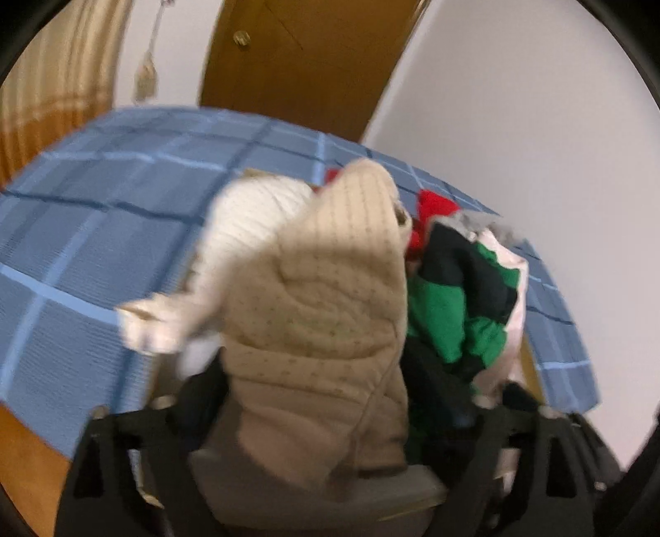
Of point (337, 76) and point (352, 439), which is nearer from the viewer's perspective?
point (352, 439)

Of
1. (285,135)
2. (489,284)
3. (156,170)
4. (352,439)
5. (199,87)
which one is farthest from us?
(199,87)

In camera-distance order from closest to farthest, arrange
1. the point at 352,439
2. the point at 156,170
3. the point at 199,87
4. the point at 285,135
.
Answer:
1. the point at 352,439
2. the point at 156,170
3. the point at 285,135
4. the point at 199,87

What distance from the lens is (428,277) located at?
0.095 meters

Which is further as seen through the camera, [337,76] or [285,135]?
[337,76]

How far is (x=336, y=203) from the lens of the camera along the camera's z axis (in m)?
0.079

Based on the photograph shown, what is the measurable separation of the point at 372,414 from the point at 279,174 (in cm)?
23.8

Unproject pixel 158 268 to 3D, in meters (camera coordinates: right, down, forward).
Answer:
(-0.103, -0.001, 0.127)

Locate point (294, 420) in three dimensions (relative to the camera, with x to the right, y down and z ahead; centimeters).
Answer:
(-0.9, 4.0, 5.8)

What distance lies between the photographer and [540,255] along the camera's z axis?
1.560 ft

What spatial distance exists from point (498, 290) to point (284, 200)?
11.3 cm

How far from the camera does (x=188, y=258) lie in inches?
5.53

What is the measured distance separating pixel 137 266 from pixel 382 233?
14.2 cm

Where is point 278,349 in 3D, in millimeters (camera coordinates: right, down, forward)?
(-14, 22, 66)

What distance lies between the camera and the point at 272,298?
2.75 inches

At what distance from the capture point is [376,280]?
0.230 ft

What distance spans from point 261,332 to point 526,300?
1.162 feet

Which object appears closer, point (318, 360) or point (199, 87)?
point (318, 360)

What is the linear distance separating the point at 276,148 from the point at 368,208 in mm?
270

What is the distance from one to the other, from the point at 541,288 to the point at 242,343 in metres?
0.489

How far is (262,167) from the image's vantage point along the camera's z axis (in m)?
0.248

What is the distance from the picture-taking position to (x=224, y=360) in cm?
6.9

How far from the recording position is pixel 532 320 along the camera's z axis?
0.242 metres
